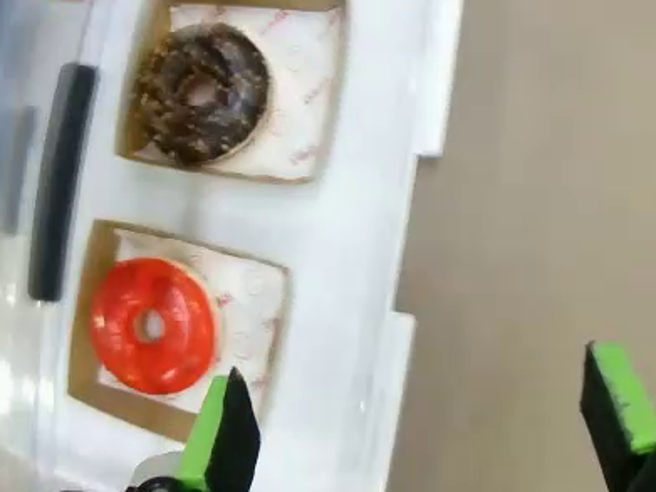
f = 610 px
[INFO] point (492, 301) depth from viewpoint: 38.2 centimeters
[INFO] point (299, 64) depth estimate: 39.5 centimeters
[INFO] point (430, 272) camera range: 38.8 centimeters
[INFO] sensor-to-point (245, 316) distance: 40.0 centimeters
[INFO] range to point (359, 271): 39.0 centimeters
